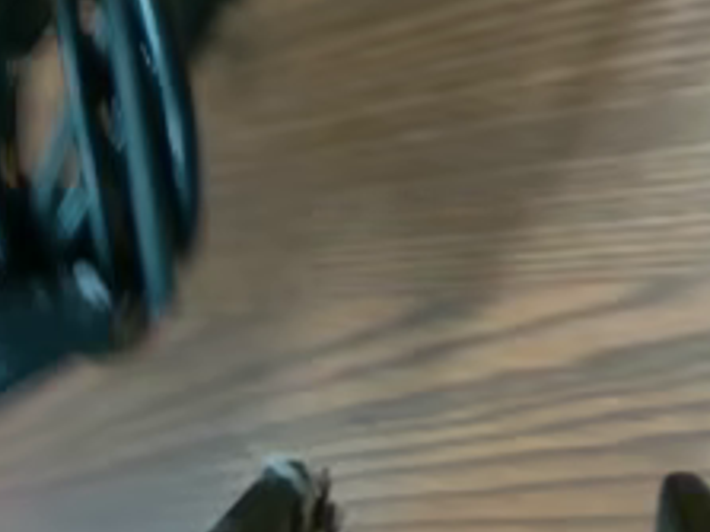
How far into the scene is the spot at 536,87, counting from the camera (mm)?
253 mm
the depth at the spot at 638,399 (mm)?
259 mm
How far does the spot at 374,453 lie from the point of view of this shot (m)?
0.337 m
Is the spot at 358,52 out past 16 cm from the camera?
Yes
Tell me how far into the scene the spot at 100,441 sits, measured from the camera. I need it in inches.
18.1 in
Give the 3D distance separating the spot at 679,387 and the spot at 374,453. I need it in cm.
11.7 cm
